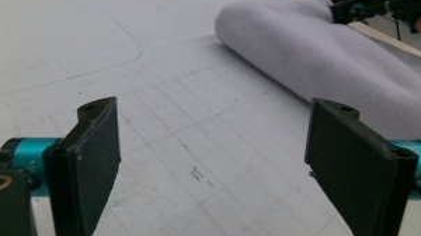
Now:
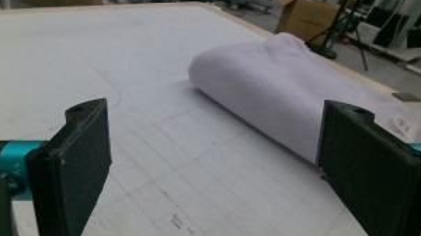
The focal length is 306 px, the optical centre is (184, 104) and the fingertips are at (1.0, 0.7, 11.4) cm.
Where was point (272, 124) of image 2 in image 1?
[301, 83]
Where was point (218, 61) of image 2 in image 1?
[244, 16]
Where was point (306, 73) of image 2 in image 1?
[338, 34]
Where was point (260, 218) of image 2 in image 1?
[282, 175]
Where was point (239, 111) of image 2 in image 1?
[266, 68]
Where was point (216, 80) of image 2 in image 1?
[243, 37]
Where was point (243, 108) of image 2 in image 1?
[270, 65]
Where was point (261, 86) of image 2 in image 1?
[291, 42]
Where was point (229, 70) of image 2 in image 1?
[256, 28]
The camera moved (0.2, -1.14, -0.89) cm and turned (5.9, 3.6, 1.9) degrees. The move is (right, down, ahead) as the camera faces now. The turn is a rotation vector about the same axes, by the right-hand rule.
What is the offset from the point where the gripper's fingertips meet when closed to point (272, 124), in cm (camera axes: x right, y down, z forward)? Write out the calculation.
Match in image 1: (301, 83)
Lens distortion: small
Corrected for the turn = (301, 83) rotated by (-5.9, -3.6, -1.9) degrees = (279, 111)
Disparity in y = 111 - 124 = -13 px
Pixels from centre = 111 - 104 = 7 px
Depth = (focal length * move down - pixels from centre * move ahead) / disparity = (306 * (-1.14) - 7 * (-0.89)) / (-13) = (-348.84 - (-6.23)) / (-13) = -342.61 / (-13) = 26.4 cm
Right of the camera = (x - centre x) * depth / focal length = (272 - 184) * 26.4 / 306 = 7.6 cm
Down from the camera = (y - centre y) * depth / focal length = (124 - 104) * 26.4 / 306 = 1.7 cm
Offset = (right, down, depth) - fingertips = (7.6, 1.7, 26.4) - (1.0, 0.7, 11.4) = (6.6, 1.0, 15.0) cm
Between the fingers? no
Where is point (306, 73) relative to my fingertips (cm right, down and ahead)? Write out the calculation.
Match in image 1: (338, 34)
Lens distortion: small, but the parallax is too slight for a reliable depth
Estimated depth ~ 32.4 cm
Right of the camera = (x - centre x) * depth / focal length = (306 - 184) * 32.4 / 306 = 12.9 cm
Down from the camera = (y - centre y) * depth / focal length = (73 - 104) * 32.4 / 306 = -3.3 cm
Offset = (right, down, depth) - fingertips = (12.9, -3.3, 32.4) - (1.0, 0.7, 11.4) = (11.9, -4.0, 21.0) cm
Between the fingers? no
